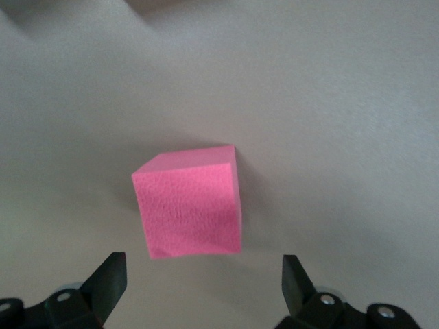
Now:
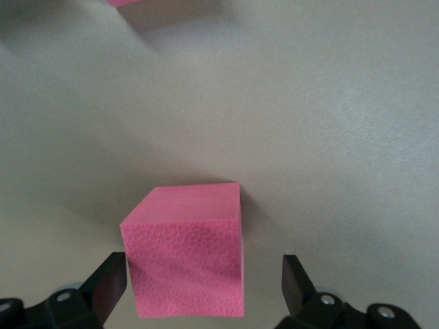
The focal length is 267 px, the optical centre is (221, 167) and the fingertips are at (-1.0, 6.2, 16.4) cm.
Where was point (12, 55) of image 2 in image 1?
[30, 41]
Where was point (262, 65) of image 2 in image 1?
[249, 37]
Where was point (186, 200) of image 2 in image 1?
[187, 158]
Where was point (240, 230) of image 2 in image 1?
[235, 179]
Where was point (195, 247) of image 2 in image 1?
[196, 191]
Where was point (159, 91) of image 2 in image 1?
[159, 66]
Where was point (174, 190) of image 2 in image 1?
[176, 153]
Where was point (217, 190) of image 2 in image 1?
[214, 151]
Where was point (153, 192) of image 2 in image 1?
[157, 156]
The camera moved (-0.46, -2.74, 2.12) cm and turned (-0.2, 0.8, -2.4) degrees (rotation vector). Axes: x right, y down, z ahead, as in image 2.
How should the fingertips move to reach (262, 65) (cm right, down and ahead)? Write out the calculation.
Same point in image 1: (249, 37)
Lens distortion: small
Corrected for the turn = (249, 37) rotated by (0.2, -0.8, 2.4) degrees = (251, 37)
Shift in y = 37 - 65 = -28 px
Pixels from centre = 37 - 167 = -130 px
Depth = (focal length * move down - pixels from centre * move ahead) / shift = (267 * (-2.74) - (-130) * 2.12) / (-28) = (-731.58 - (-275.6)) / (-28) = -455.98 / (-28) = 16.3 cm
Right of the camera = (x - centre x) * depth / focal length = (262 - 221) * 16.3 / 267 = 2.5 cm
Down from the camera = (y - centre y) * depth / focal length = (65 - 167) * 16.3 / 267 = -6.2 cm
Offset = (right, down, depth) - fingertips = (2.5, -6.2, 16.3) - (-1.0, 6.2, 16.4) = (3.5, -12.4, -0.1) cm
If I closed now, would that point be between the fingertips? no
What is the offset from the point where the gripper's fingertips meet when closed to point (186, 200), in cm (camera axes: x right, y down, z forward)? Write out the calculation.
Same point in image 1: (187, 158)
Lens distortion: small
Corrected for the turn = (187, 158) rotated by (0.2, -0.8, 2.4) degrees = (184, 156)
Shift in y = 156 - 200 = -44 px
Pixels from centre = 156 - 167 = -11 px
Depth = (focal length * move down - pixels from centre * move ahead) / shift = (267 * (-2.74) - (-11) * 2.12) / (-44) = (-731.58 - (-23.32)) / (-44) = -708.26 / (-44) = 16.1 cm
Right of the camera = (x - centre x) * depth / focal length = (186 - 221) * 16.1 / 267 = -2.1 cm
Down from the camera = (y - centre y) * depth / focal length = (200 - 167) * 16.1 / 267 = 2.0 cm
Offset = (right, down, depth) - fingertips = (-2.1, 2.0, 16.1) - (-1.0, 6.2, 16.4) = (-1.1, -4.2, -0.3) cm
If I closed now, would that point be between the fingertips? no
